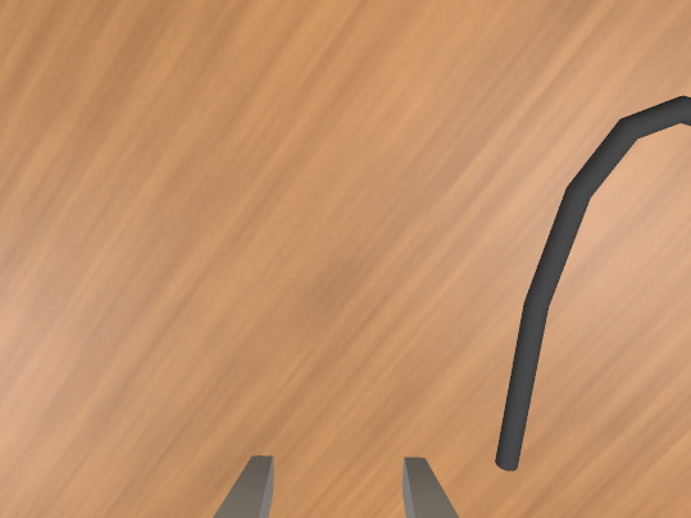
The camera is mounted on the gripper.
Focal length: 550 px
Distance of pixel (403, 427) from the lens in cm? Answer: 14.2 centimetres
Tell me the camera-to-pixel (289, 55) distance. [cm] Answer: 11.8 centimetres
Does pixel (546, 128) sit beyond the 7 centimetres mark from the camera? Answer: yes
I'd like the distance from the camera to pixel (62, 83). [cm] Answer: 12.1 centimetres
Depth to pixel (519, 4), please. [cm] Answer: 11.4 centimetres
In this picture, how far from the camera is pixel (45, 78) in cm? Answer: 12.1 centimetres
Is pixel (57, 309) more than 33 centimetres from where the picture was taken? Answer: no
